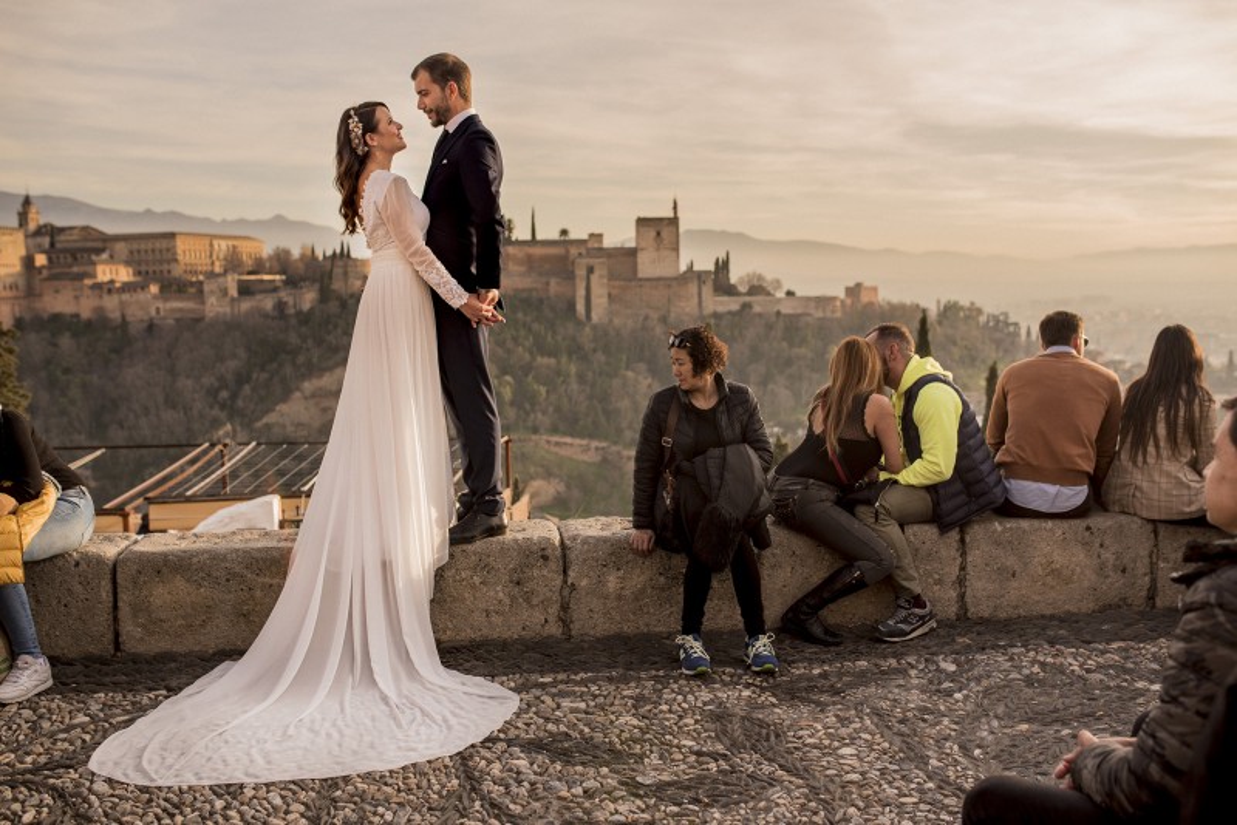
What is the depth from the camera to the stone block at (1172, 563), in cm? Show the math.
Opposite edges: (1170, 523), (1170, 607)
Actual span across the view ≈ 32.4 cm
Apparent span = 607 - 523 = 84 px
Focal length ≈ 1100 px
Distance = focal length · actual span / apparent span = 1100 · 32.4 / 84 = 424.3 cm
